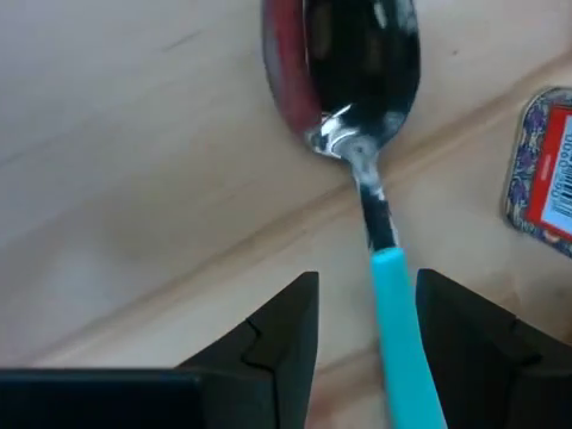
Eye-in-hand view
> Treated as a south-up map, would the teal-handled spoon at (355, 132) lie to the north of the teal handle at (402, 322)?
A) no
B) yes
A
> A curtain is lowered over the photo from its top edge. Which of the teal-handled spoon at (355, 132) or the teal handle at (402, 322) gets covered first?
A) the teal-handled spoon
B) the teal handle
A
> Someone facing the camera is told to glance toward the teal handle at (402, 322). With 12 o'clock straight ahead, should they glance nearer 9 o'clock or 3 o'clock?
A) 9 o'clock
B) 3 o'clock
A
